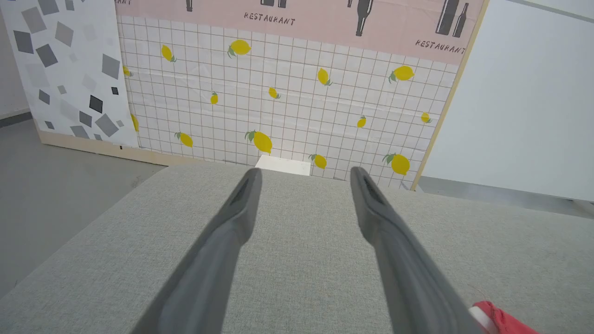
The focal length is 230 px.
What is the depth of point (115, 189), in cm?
92.6
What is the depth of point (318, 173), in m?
1.011
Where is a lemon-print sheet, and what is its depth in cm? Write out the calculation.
Position in the image: (246, 94)
Endpoints: (126, 81), (434, 125)
Apparent size = √((434 − 126)² + (125 − 81)²) = 311 px
True size ≈ 126.3 cm
Depth = focal length × true size ÷ apparent size = 230 × 126.3 ÷ 311 = 93.4 cm
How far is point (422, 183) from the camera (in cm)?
119.5
